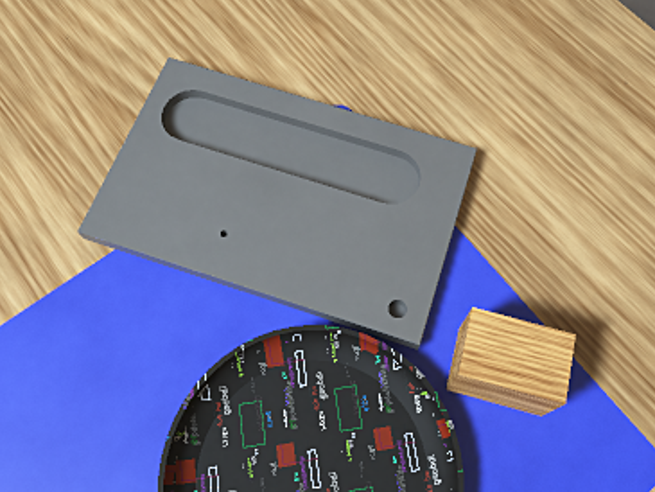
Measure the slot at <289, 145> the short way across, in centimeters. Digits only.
3.9
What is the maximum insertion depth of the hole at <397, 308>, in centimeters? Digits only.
0.9
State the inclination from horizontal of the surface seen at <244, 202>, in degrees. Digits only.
0
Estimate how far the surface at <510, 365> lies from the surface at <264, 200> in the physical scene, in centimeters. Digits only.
17.7
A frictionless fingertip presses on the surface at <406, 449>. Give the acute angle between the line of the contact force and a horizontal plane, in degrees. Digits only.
90
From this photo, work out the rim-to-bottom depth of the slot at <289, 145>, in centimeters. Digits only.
1.0
